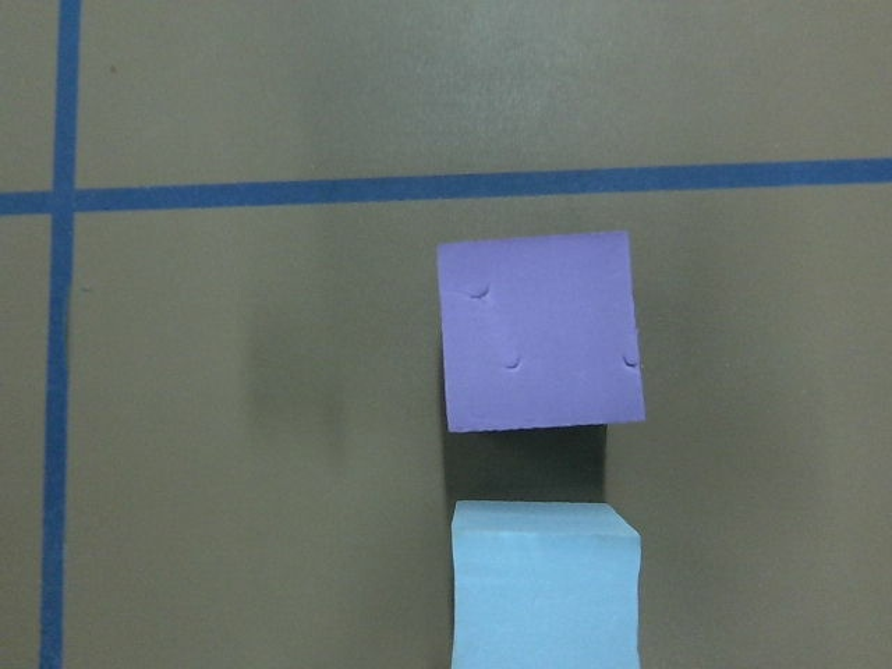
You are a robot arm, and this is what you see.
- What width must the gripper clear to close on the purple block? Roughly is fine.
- Approx. 60 mm.
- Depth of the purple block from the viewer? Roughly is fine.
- Approx. 203 mm.
